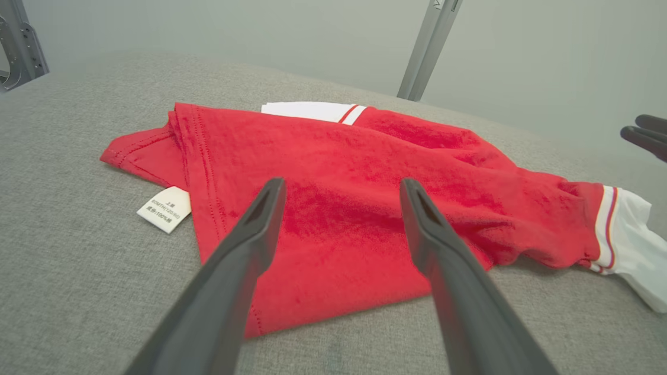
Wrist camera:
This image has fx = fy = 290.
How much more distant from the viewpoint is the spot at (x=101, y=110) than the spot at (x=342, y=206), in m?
~0.069m
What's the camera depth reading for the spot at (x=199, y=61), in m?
~0.392m
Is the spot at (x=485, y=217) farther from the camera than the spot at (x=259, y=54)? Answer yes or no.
no
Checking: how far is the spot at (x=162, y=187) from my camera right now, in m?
~0.209m
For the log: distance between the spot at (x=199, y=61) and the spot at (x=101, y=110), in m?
~0.169m
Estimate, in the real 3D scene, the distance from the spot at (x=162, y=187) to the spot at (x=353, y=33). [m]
~0.611m
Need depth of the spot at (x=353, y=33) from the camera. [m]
~0.665m
